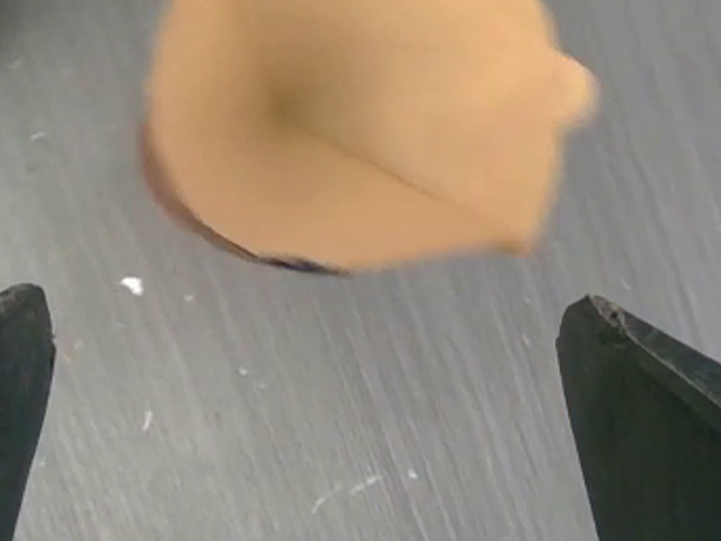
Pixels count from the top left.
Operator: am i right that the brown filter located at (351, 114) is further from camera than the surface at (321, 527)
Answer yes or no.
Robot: no
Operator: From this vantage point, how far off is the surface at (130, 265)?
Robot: Depth: 430mm.
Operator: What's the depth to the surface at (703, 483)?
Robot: It's about 98mm away.
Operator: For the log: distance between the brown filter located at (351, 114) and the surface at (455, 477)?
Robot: Looks like 277mm.
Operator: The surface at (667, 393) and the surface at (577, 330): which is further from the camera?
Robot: The surface at (577, 330) is farther.
